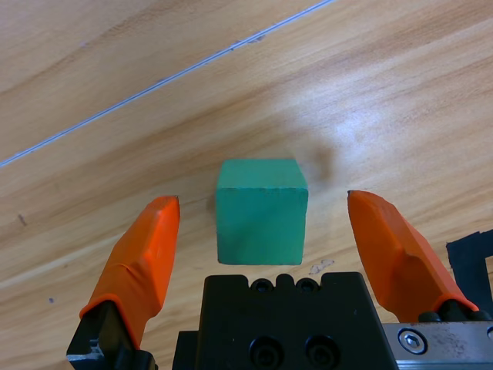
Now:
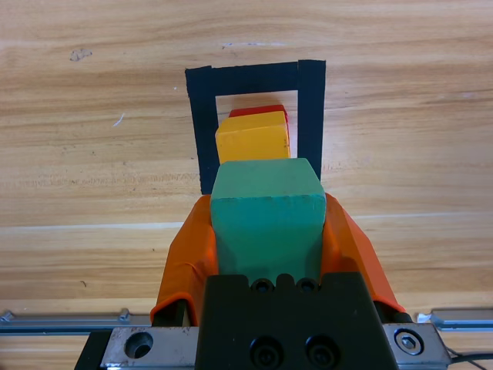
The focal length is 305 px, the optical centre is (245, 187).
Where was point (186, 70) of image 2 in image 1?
[448, 244]
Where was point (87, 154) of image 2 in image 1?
hidden
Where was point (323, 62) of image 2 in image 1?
out of view
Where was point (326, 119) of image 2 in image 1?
out of view
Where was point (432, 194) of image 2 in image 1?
out of view
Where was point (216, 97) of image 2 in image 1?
[486, 258]
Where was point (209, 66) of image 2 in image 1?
[476, 232]
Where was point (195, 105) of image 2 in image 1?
[459, 273]
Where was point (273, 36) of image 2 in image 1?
out of view
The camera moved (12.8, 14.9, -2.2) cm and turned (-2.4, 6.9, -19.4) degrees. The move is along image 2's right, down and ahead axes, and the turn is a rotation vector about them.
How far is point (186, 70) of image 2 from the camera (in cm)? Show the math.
Match in image 1: (448, 244)
Lens distortion: small
With the camera's turn undone = (448, 244) rotated by (2.4, -6.9, 19.4) degrees = (372, 281)
Shift in y = 281 - 70 = 211 px
Pixels from centre = 281 - 187 = 94 px
Depth = (focal length × move down - pixels from centre × move ahead) / shift = (305 × 14.9 - 94 × (-2.2)) / 211 = (4544.5 - (-206.8)) / 211 = 4751.3 / 211 = 22.5 cm
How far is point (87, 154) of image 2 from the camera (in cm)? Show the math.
Match in image 1: hidden, so can't triangulate
Depth ≈ 25.4 cm
